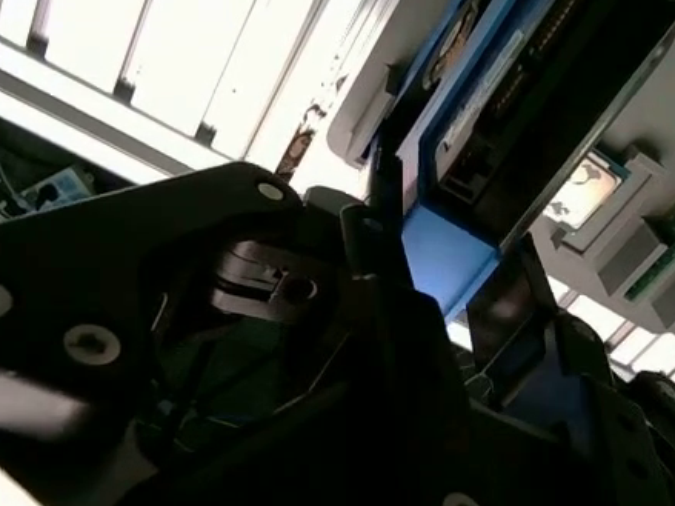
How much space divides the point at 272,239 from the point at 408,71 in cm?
16.8

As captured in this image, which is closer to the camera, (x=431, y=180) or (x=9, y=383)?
(x=9, y=383)

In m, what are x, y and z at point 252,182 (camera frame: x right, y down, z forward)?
(-0.015, -0.013, 0.111)

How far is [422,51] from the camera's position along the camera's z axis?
9.79 inches

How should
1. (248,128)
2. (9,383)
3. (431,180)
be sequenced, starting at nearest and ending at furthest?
1. (9,383)
2. (431,180)
3. (248,128)

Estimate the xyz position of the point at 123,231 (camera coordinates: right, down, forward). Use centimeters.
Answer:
(-2.9, -0.3, 8.7)

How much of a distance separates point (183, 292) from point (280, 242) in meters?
0.019

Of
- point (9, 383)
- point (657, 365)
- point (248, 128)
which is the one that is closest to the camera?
point (9, 383)

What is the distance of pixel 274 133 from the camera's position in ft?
0.946

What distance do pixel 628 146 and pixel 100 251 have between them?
24.3cm

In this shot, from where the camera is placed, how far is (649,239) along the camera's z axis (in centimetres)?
26.6

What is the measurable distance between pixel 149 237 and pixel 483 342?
0.275 ft

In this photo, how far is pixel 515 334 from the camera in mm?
129

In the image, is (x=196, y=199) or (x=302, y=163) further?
(x=302, y=163)

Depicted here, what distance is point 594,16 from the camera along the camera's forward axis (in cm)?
10.7

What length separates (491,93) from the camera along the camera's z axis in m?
0.117

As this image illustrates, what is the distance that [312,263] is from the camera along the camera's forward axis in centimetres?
11.1

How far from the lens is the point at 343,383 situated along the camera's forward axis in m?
0.087

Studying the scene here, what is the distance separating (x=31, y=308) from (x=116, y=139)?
9.71 inches

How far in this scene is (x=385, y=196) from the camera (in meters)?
0.135

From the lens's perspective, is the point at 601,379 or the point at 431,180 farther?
the point at 431,180

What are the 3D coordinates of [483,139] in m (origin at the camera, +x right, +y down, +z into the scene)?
(0.029, -0.022, 0.118)
